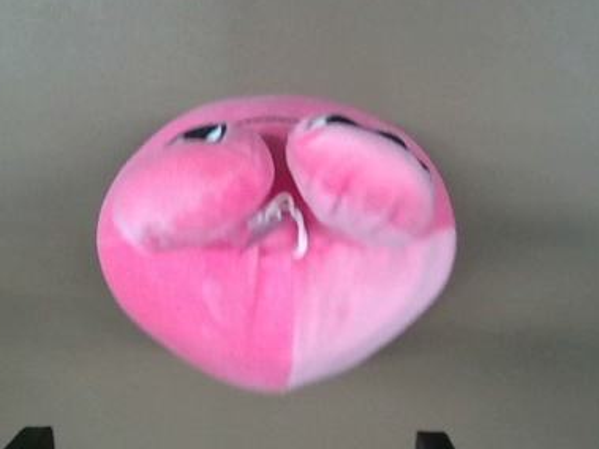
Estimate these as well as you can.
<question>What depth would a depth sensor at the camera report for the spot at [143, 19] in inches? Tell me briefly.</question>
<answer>The camera depth at the spot at [143, 19] is 14.4 in.</answer>
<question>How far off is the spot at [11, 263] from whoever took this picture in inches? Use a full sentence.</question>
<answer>The camera is separated from the spot at [11, 263] by 15.8 in.</answer>
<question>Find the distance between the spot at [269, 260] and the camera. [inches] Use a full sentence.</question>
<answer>The camera is separated from the spot at [269, 260] by 9.2 in.</answer>
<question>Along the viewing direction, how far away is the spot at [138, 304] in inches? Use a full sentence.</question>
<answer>Seen from the camera, the spot at [138, 304] lies at a depth of 10.9 in.</answer>
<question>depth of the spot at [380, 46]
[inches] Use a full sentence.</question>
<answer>Seen from the camera, the spot at [380, 46] lies at a depth of 14.4 in.</answer>
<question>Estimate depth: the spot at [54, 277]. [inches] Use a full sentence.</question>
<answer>The estimated depth of the spot at [54, 277] from the camera is 15.8 in.</answer>
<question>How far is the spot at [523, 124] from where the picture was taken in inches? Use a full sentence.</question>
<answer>In camera coordinates, the spot at [523, 124] has a depth of 14.7 in.</answer>
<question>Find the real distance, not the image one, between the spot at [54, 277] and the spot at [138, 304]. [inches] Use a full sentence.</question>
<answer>Measured in 3D, the distance from the spot at [54, 277] to the spot at [138, 304] is 6.1 in.</answer>
